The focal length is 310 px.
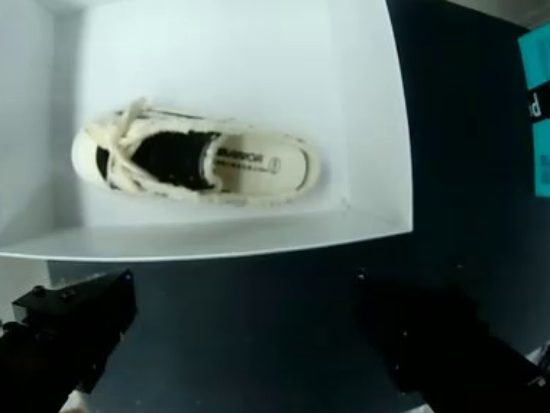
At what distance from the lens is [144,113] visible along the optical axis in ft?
0.882

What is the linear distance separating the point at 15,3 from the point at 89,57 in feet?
0.416

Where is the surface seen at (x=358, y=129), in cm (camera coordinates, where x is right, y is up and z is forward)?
(8.8, 7.8, 30.4)

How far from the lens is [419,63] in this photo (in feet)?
1.144

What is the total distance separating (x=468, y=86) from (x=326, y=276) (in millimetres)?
339

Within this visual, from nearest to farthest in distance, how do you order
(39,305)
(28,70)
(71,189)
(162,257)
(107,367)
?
(39,305)
(162,257)
(28,70)
(71,189)
(107,367)

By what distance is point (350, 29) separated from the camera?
27.3 centimetres

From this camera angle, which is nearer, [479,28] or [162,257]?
[162,257]

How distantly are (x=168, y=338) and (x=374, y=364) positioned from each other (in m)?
0.292

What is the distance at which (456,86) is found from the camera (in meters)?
0.359

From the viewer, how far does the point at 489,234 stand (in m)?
0.395

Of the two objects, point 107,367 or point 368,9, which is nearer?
point 368,9

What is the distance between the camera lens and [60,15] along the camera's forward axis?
0.275 metres

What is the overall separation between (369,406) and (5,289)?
152.8 cm

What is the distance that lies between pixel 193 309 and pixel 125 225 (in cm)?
13.1

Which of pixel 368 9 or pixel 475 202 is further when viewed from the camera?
pixel 475 202

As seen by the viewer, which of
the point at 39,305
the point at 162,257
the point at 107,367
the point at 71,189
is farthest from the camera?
the point at 107,367

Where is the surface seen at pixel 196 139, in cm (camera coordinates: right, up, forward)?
(-7.0, 5.9, 26.2)

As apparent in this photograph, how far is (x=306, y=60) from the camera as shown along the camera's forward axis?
0.329 meters

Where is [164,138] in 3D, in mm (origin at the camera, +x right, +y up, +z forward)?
(-102, 62, 265)

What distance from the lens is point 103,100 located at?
30.7 centimetres

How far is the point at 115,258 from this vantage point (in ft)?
0.656

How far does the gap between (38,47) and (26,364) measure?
1.270ft
